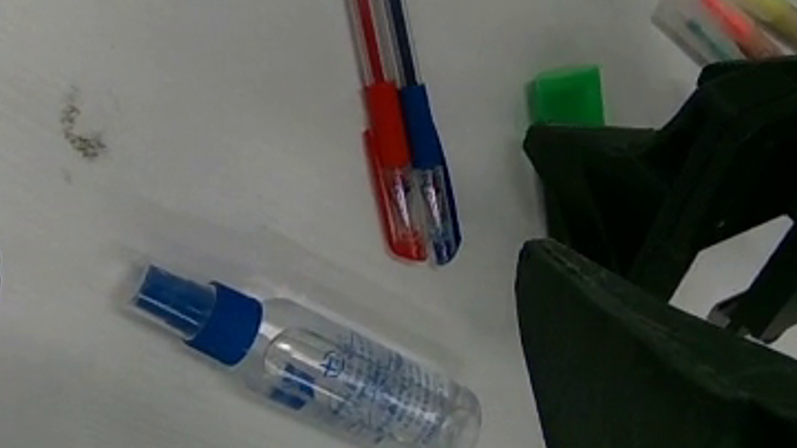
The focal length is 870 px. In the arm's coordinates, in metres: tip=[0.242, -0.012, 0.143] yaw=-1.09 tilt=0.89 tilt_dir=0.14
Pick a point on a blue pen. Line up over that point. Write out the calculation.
Blue pen: at (427, 151)
Going straight down, the gripper lands at: (104, 180)
Error right in the picture ≈ 0.109 m
Error up in the picture ≈ 0.008 m
Picture right, in the arm's axes = (cos(yaw), sin(yaw)) = (cos(-1.09), sin(-1.09)) = (0.462, -0.887)
Picture up, in the arm's axes = (-sin(yaw), cos(yaw)) = (0.887, 0.462)
Move = error right · picture right + error up · picture up = 0.109 · (0.462, -0.887) + 0.008 · (0.887, 0.462) = (0.057, -0.093) m
Target = tip + move = (0.242, -0.012) + (0.057, -0.093) = (0.299, -0.105) m
Length of the move = √(0.057² + (-0.093)²) = 0.109 m
Lined up to begin with (within 0.02 m)? 0.109 ≥ 0.02, so no
